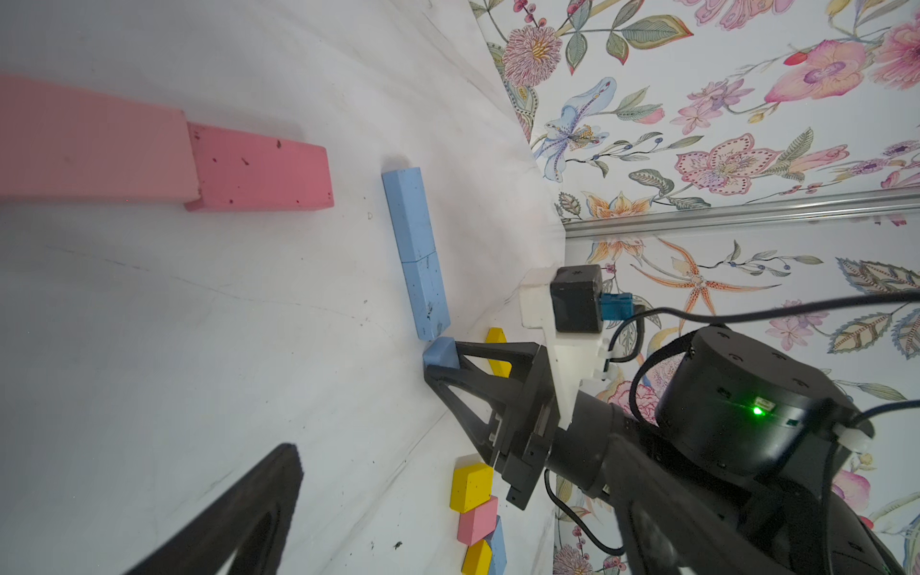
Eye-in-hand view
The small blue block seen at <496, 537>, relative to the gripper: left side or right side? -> right
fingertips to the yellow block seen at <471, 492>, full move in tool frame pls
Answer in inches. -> 0.6 to the right, then 8.2 down, then 4.7 forward
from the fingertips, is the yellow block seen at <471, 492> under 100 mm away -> no
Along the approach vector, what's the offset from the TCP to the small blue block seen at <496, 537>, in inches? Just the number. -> 5.0
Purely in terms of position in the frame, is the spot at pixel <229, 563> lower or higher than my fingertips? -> lower
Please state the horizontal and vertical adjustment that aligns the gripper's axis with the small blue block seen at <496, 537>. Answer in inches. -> 1.7 to the right, then 11.6 down
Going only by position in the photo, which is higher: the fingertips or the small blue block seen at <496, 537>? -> the fingertips
